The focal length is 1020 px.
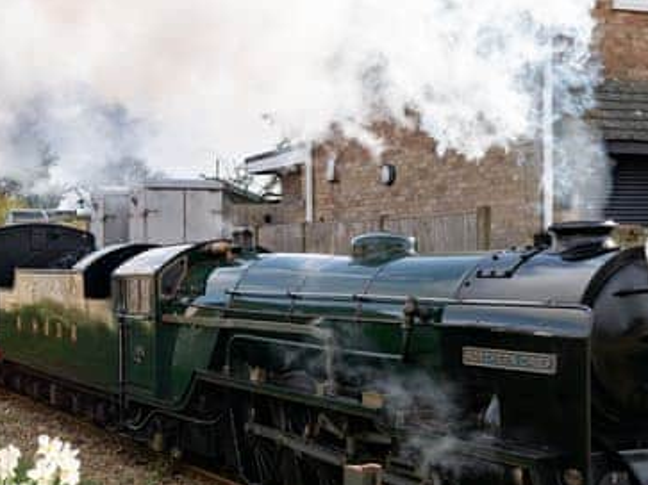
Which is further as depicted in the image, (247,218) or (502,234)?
(247,218)

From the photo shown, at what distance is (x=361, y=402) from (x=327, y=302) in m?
0.93

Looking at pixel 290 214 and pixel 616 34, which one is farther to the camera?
pixel 290 214

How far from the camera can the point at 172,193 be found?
76.3 ft

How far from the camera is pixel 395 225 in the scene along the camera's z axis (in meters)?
12.9

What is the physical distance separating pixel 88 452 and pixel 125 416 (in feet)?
1.79

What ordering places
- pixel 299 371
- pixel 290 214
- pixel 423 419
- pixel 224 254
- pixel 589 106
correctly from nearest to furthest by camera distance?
pixel 423 419 → pixel 299 371 → pixel 224 254 → pixel 589 106 → pixel 290 214

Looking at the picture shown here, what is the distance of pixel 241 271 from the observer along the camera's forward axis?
29.6ft

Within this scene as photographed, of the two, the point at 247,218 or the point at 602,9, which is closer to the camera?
the point at 602,9

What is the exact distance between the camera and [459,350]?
20.4 feet

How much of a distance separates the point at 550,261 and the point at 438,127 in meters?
7.55

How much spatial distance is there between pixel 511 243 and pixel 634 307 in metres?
6.25

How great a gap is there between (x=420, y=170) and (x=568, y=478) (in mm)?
9262

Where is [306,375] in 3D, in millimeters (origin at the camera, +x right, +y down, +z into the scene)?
(-140, 1028, 7886)

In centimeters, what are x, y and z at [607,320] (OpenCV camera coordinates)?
(152, 42, 561)

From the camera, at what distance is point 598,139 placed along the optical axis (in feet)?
38.6

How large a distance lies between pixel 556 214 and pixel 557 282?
624 centimetres

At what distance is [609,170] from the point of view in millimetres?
12139

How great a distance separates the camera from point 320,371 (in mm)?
7640

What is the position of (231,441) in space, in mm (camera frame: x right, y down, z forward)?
(-834, 1788, 9112)

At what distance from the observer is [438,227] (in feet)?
39.9

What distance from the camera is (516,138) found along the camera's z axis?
12.3 metres

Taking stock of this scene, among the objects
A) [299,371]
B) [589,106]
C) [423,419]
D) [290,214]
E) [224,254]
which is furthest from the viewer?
[290,214]
